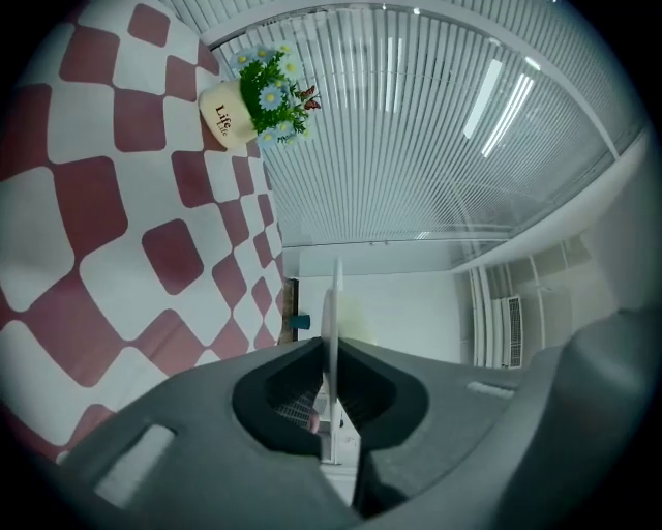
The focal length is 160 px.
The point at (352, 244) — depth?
112.8 cm
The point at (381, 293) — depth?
220.1 cm
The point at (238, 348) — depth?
24.6 cm
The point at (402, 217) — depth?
78.4 cm
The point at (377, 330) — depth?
208.9 cm
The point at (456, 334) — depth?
191.9 cm
